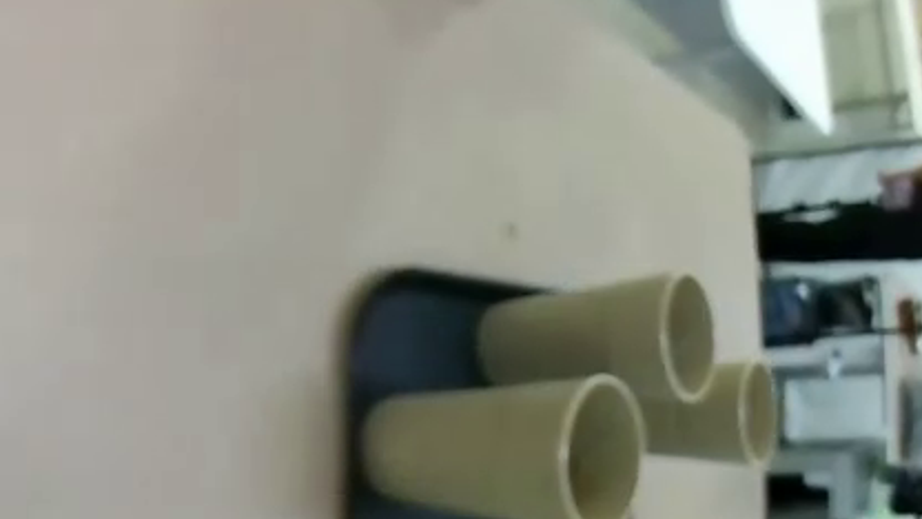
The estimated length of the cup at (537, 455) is 168mm.
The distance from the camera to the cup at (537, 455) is 407mm.
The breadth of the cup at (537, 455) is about 74mm.
